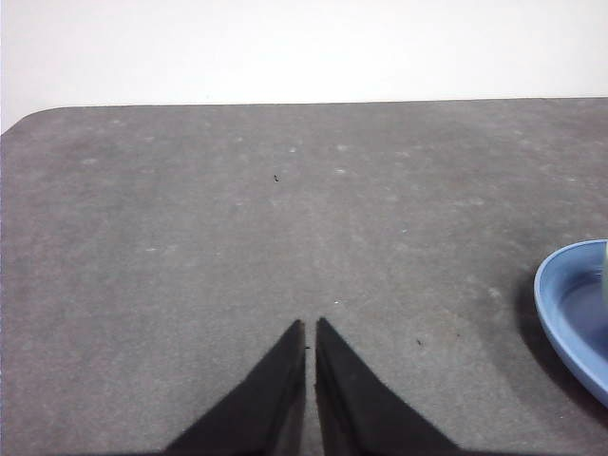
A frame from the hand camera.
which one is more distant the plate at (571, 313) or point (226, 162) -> point (226, 162)
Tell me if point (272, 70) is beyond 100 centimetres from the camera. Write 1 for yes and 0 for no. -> 0
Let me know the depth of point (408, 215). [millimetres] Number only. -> 419
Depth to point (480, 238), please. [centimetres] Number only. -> 38.6
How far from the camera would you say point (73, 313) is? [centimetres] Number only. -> 29.4
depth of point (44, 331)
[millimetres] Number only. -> 280
